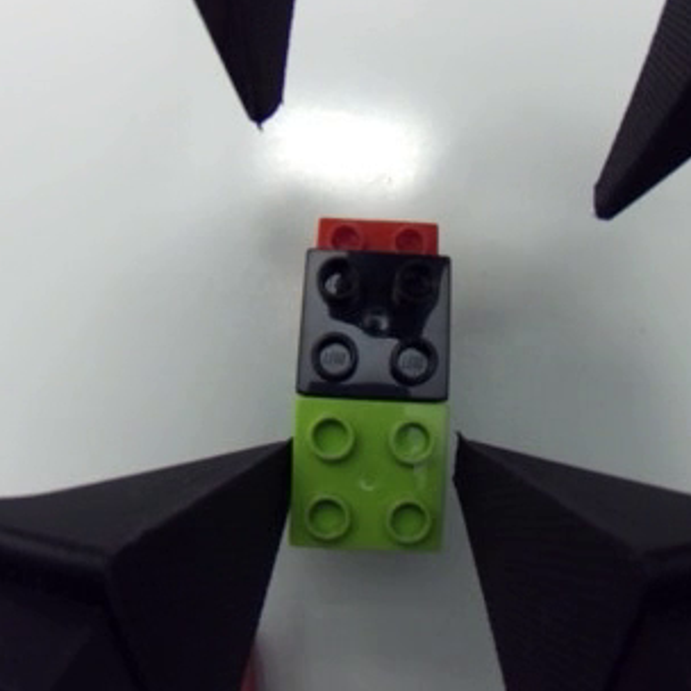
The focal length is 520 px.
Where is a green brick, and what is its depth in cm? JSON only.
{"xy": [371, 473], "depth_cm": 9.1}
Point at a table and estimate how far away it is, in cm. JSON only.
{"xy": [10, 217], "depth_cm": 15.1}
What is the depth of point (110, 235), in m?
0.150
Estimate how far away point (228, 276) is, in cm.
14.8
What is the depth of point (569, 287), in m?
0.151
